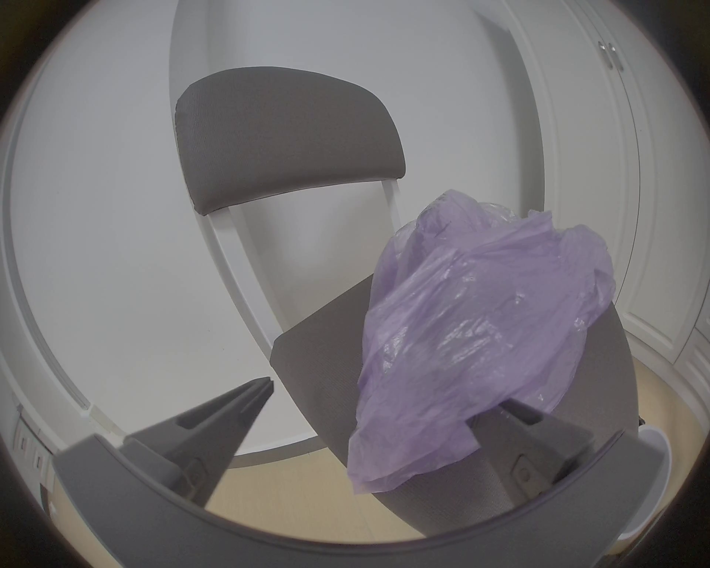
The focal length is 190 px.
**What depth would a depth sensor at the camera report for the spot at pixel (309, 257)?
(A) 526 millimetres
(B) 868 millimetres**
(A)

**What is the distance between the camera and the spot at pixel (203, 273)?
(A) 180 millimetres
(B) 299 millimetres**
(B)

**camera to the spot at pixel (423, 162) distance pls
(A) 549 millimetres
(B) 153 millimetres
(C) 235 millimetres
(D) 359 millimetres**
(A)

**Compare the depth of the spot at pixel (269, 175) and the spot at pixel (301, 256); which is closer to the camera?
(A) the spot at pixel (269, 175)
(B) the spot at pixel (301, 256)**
(A)

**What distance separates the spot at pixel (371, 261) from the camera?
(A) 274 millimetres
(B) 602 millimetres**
(B)

